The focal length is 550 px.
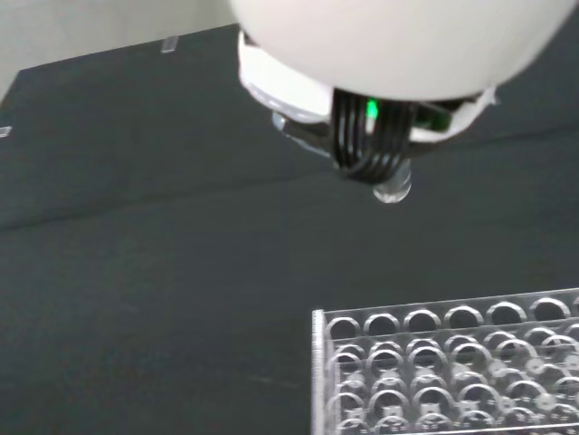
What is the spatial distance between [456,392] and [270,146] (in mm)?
318

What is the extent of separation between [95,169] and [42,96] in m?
0.21

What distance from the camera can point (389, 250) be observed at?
0.46 meters

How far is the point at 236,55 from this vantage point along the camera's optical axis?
723mm

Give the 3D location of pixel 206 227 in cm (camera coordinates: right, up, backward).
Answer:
(-8.1, -0.9, -52.3)

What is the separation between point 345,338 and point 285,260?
0.10 meters

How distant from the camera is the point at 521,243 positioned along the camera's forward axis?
0.44 metres

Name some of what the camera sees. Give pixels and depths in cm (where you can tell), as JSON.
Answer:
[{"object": "tube", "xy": [392, 188]}, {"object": "rack", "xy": [443, 371], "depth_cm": 38.1}]

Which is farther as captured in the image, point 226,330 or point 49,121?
point 49,121

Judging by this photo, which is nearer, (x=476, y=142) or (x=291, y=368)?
(x=291, y=368)

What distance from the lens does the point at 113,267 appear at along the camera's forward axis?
0.51 meters

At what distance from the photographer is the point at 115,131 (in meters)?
0.66

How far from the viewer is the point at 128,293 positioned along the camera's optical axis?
0.49 m

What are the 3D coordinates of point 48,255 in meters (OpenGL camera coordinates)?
(-0.236, -0.036, -0.541)

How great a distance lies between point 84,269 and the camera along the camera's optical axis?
518 mm

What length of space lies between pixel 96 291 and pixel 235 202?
0.493ft

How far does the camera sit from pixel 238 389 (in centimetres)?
40.6

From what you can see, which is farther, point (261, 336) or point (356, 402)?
point (261, 336)
